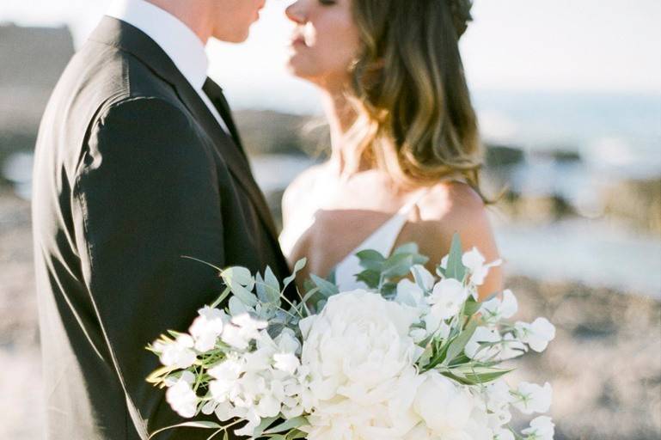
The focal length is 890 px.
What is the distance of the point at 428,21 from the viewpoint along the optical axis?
10.9 ft

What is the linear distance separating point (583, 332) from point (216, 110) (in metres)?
8.44

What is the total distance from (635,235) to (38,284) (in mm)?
14780

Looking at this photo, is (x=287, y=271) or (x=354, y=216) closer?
(x=287, y=271)

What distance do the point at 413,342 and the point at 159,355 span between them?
54 centimetres

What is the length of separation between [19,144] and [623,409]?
1685 centimetres

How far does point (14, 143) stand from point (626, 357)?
53.0ft

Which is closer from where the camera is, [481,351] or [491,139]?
[481,351]

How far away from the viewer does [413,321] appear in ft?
6.31

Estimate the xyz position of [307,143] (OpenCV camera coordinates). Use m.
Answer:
(-0.45, -1.50, 17.33)

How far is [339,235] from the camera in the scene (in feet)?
11.2

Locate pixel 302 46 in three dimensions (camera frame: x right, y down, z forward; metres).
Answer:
(-0.11, -0.68, 3.51)

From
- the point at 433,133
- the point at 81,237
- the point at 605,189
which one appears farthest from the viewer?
the point at 605,189

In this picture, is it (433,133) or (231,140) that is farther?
(433,133)

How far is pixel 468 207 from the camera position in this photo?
3.14 metres

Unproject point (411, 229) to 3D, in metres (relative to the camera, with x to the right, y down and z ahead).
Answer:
(0.29, 0.04, 3.22)

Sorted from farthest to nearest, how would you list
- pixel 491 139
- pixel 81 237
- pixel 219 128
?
1. pixel 491 139
2. pixel 219 128
3. pixel 81 237

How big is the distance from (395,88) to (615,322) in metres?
8.32

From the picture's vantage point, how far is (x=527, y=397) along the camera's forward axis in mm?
2006

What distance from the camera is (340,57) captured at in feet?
11.4

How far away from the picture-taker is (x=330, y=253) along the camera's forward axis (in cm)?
333

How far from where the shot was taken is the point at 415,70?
331 cm

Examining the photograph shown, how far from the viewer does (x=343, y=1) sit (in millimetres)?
3416
